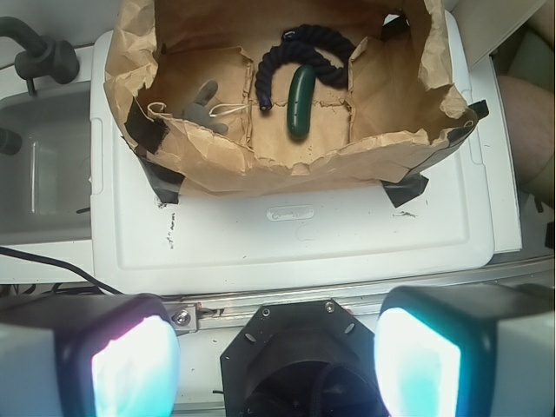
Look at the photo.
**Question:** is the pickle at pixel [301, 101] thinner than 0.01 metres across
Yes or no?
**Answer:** No.

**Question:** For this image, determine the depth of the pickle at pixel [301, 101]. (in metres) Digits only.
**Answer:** 0.277

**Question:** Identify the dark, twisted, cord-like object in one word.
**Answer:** Rope

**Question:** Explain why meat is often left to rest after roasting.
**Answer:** Resting helps the meat keep its juices when it is cut.

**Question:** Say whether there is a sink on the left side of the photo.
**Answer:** Yes, there is.

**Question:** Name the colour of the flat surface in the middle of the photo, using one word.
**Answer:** White

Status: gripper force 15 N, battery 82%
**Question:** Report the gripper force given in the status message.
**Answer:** 15 N

